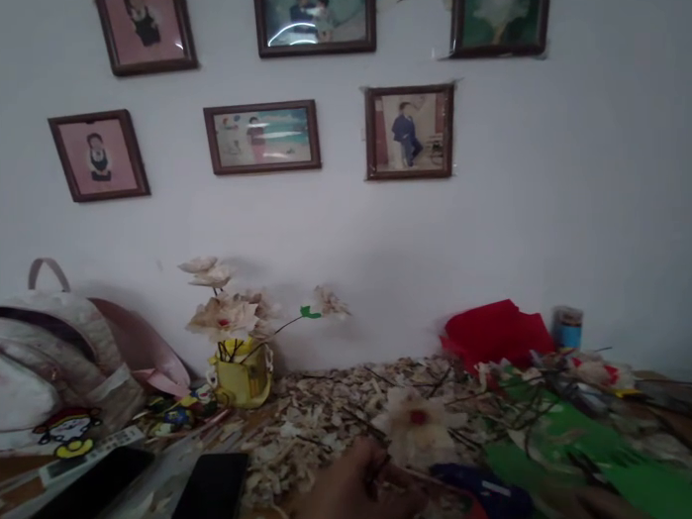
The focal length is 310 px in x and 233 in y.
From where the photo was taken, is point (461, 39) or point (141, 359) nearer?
point (461, 39)

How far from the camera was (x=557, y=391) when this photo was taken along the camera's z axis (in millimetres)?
549

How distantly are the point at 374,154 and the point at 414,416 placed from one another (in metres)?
0.528

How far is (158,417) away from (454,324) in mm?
582

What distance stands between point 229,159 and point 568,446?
31.33 inches

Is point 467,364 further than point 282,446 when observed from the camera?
Yes

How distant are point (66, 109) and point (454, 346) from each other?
35.64 inches

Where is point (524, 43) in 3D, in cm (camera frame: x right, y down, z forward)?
(29.3, -47.9, 54.5)

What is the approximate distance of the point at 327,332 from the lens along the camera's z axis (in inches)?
25.70

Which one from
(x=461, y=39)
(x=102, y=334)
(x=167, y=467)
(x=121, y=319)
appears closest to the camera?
(x=167, y=467)

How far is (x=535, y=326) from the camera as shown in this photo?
2.189 ft

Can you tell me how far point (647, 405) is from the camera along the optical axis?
22.81 inches

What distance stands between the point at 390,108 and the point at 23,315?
771 millimetres

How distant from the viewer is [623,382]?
1.568 ft

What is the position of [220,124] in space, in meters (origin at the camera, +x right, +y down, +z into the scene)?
(-0.232, -0.329, 0.545)

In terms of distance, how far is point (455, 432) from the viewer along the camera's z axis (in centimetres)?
48.9

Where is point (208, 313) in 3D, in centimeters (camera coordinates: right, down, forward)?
(-16.9, 8.8, 36.5)

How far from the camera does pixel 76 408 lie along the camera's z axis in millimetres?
409

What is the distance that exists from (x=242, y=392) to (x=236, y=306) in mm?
291

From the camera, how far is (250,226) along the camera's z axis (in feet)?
1.958

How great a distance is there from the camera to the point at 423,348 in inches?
26.44

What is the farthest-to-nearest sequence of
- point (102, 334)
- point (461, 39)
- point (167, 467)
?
point (461, 39)
point (102, 334)
point (167, 467)

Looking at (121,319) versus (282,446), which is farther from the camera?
(121,319)
